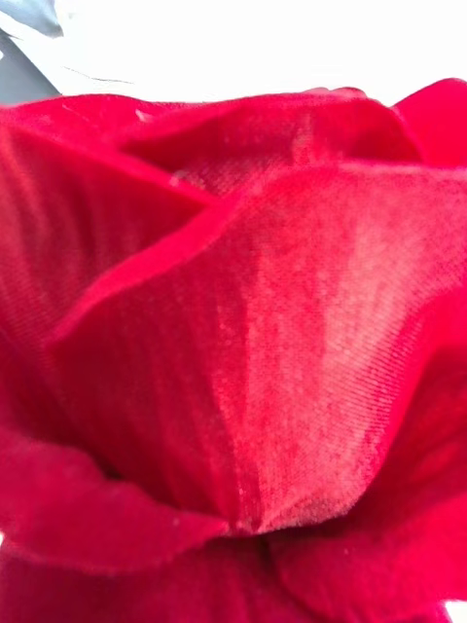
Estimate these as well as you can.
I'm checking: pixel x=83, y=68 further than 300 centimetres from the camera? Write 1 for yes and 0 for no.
0

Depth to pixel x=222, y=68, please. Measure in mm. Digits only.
1927

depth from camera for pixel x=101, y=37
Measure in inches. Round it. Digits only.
68

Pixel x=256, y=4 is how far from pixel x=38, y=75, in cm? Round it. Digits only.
110

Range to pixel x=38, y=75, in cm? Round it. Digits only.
186

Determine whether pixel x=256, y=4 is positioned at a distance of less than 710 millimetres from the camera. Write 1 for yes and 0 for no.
0

